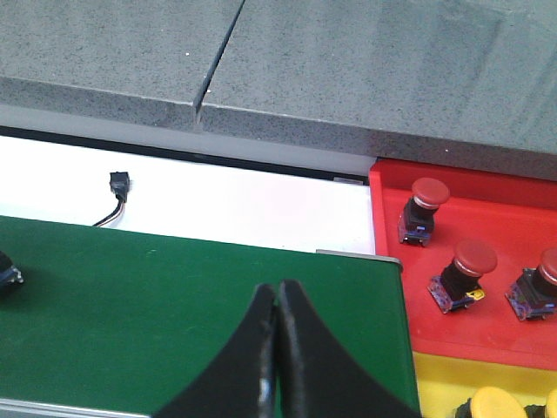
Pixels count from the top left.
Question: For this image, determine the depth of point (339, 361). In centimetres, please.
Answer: 7.6 cm

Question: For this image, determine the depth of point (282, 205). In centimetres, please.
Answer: 51.8 cm

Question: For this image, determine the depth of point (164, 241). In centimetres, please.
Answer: 37.6 cm

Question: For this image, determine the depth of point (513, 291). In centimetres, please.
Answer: 43.7 cm

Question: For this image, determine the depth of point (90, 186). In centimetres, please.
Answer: 51.0 cm

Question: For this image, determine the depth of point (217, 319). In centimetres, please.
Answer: 33.1 cm

